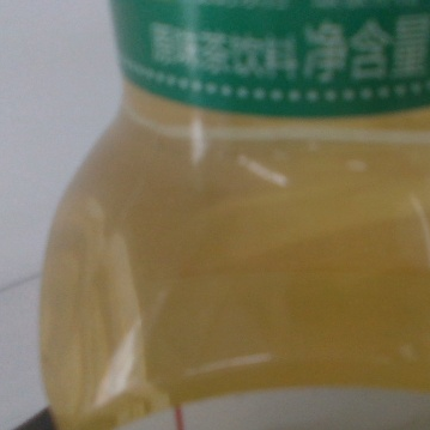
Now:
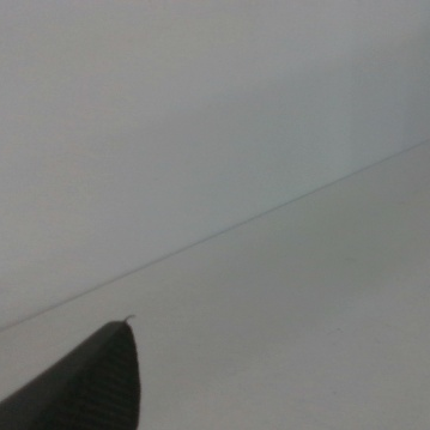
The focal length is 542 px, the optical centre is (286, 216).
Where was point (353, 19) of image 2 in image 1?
out of view
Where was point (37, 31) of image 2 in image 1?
out of view
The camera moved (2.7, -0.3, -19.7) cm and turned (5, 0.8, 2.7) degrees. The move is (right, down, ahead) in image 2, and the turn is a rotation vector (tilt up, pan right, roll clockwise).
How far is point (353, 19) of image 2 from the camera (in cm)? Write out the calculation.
Same point in image 1: out of view, so can't triangulate
Estimated depth ≈ 63.4 cm
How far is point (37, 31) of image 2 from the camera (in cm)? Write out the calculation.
Same point in image 1: out of view, so can't triangulate
Estimated depth ≈ 45.7 cm
